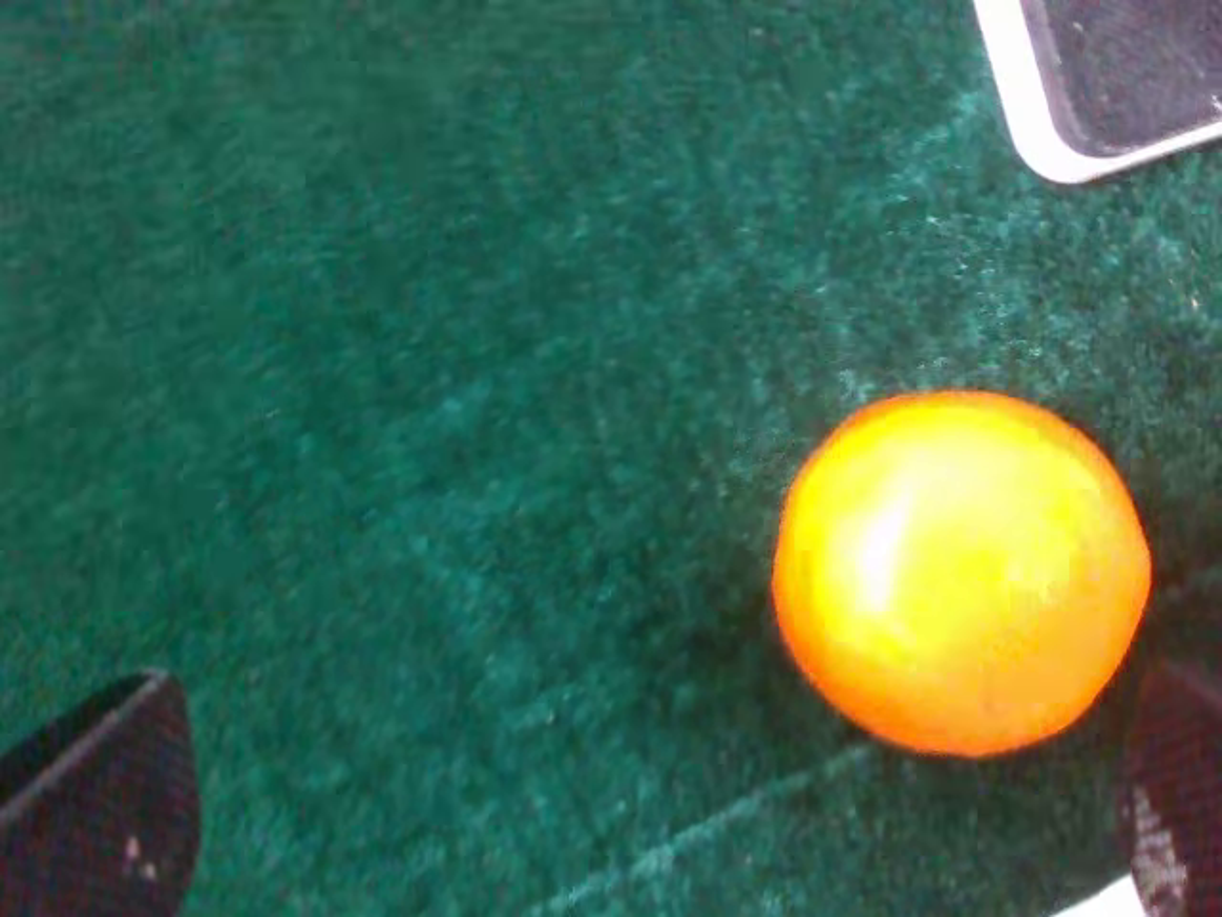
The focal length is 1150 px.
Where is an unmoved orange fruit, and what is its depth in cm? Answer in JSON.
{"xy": [959, 570], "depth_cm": 22.3}
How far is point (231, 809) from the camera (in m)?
0.273
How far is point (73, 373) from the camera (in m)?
0.263
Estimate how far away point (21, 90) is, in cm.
25.8
